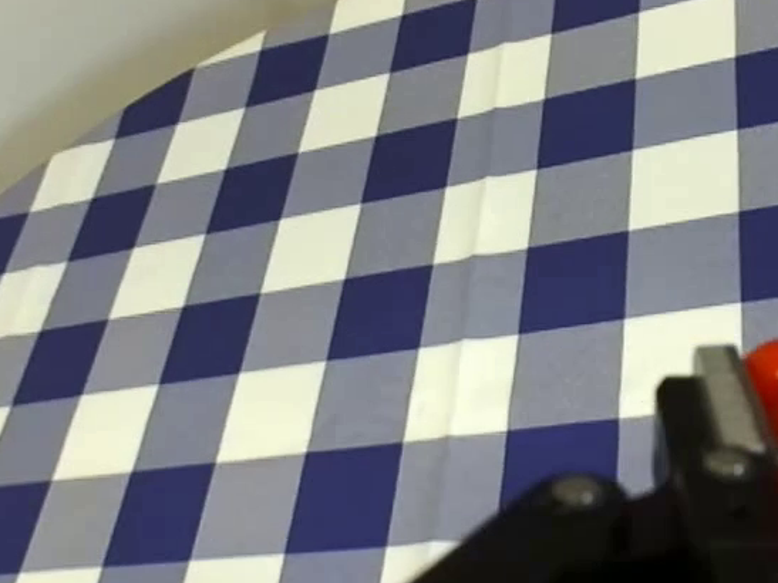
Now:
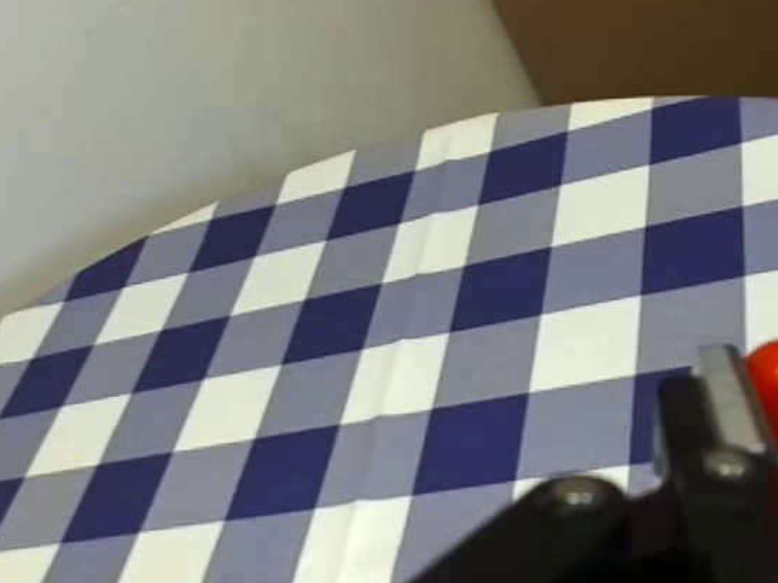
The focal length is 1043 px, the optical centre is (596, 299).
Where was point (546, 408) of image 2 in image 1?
[648, 247]
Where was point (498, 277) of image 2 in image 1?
[582, 111]
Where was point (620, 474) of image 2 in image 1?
[733, 311]
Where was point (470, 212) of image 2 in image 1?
[543, 41]
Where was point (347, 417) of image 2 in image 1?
[440, 257]
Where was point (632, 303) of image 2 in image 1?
[729, 138]
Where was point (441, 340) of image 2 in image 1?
[529, 177]
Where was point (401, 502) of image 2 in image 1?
[508, 341]
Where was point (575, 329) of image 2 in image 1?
[670, 165]
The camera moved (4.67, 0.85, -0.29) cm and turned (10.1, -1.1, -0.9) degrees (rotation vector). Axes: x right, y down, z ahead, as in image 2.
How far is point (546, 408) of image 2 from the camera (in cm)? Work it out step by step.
In image 1: (648, 247)
Lens distortion: small
Without the rotation = (648, 247) rotated by (-10.1, 1.1, 0.9) degrees = (668, 433)
Parallax in x = 668 - 546 = 122 px
Pixels from centre = 668 - 596 = 72 px
Depth = (focal length * move right - pixels from centre * move ahead) / parallax = (1043 * 4.67 - 72 * (-0.29)) / 122 = (4870.81 - (-20.88)) / 122 = 4891.69 / 122 = 40.1 cm
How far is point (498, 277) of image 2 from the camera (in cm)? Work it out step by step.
In image 1: (582, 111)
Lens distortion: small
Without the rotation = (582, 111) rotated by (-10.1, 1.1, 0.9) degrees = (604, 297)
Parallax in x = 604 - 498 = 106 px
Pixels from centre = 604 - 596 = 8 px
Depth = (focal length * move right - pixels from centre * move ahead) / parallax = (1043 * 4.67 - 8 * (-0.29)) / 106 = (4870.81 - (-2.32)) / 106 = 4873.13 / 106 = 46.0 cm
